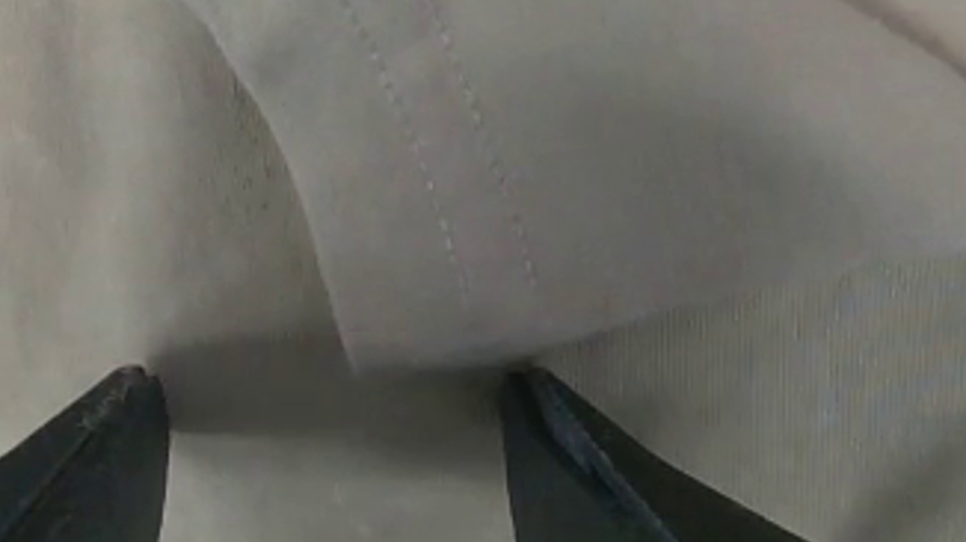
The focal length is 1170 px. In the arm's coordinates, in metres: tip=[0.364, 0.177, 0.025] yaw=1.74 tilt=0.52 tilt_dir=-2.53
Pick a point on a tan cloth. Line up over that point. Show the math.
Tan cloth: at (16, 16)
Spot straight below the gripper: (331, 392)
Gap right in the picture ≈ -0.039 m
Gap up in the picture ≈ 0.047 m
Picture right, in the arm's axes = (cos(yaw), sin(yaw)) = (cos(1.74), sin(1.74)) = (-0.168, 0.986)
Picture up, in the arm's axes = (-sin(yaw), cos(yaw)) = (-0.986, -0.168)
Move = gap right * picture right + gap up * picture up = -0.039 * (-0.168, 0.986) + 0.047 * (-0.986, -0.168) = (-0.040, -0.046) m
New position = tip + move = (0.364, 0.177) + (-0.040, -0.046) = (0.324, 0.131) m
Distance to move = sqrt((-0.040)^2 + (-0.046)^2) = 0.061 m
Lined up before moving (within 0.02 m)? 0.061 >= 0.02, so no
